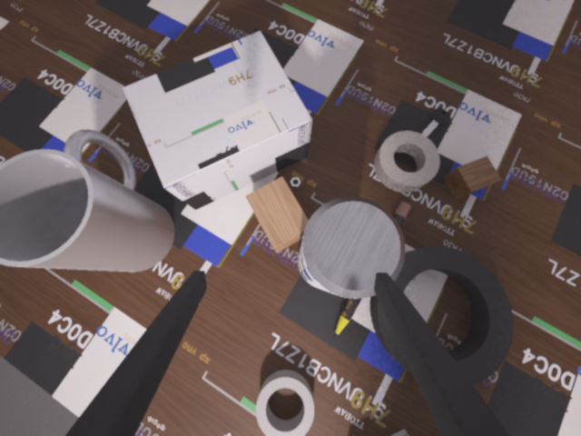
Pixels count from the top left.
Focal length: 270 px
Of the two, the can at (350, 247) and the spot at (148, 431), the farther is the spot at (148, 431).
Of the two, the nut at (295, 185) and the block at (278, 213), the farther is the nut.
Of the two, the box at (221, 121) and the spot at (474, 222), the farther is the spot at (474, 222).
